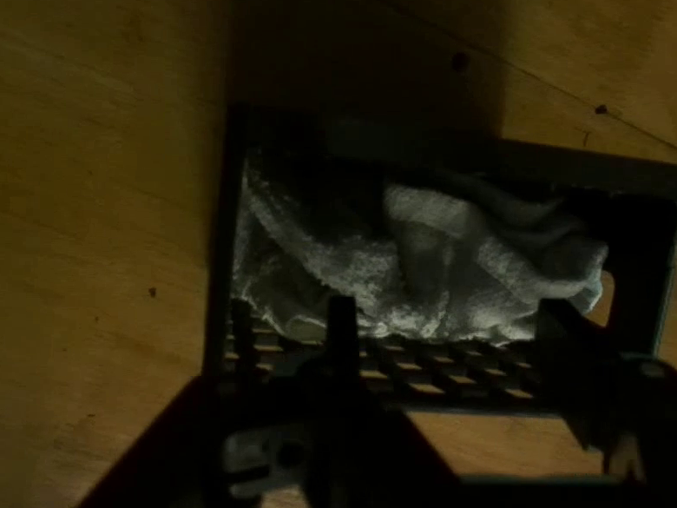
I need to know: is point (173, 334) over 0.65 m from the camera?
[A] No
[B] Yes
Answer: A
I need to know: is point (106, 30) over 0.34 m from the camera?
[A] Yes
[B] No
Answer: B
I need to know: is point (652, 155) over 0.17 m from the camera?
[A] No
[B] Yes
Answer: B
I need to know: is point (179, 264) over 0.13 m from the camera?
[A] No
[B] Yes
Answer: B
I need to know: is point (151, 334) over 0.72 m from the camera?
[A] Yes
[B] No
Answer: B
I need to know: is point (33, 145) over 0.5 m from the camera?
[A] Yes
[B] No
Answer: B
